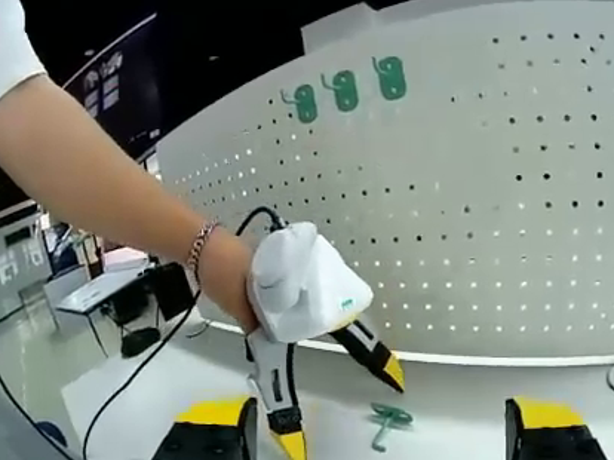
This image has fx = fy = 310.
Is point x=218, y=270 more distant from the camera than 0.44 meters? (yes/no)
No.

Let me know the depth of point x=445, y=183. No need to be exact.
0.27 meters.

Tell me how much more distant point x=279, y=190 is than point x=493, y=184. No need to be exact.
0.15 meters.

